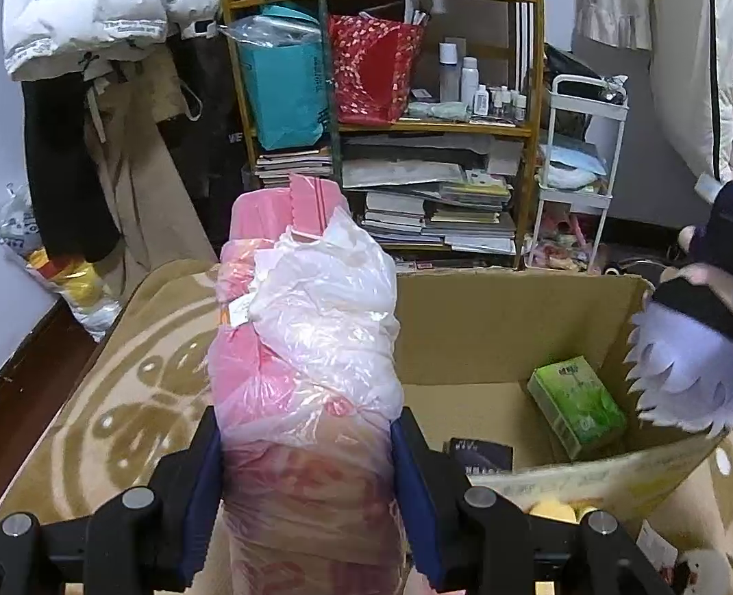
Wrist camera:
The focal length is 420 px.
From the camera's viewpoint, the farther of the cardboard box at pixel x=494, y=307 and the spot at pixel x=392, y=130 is the spot at pixel x=392, y=130.
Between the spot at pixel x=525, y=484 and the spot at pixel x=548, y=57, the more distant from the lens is the spot at pixel x=548, y=57.
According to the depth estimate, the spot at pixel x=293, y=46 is 0.740 m from the camera.
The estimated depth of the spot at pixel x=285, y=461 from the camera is 0.093 m.
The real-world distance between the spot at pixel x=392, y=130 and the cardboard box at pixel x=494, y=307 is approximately 0.773 m.
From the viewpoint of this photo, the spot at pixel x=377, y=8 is 0.761 m away.
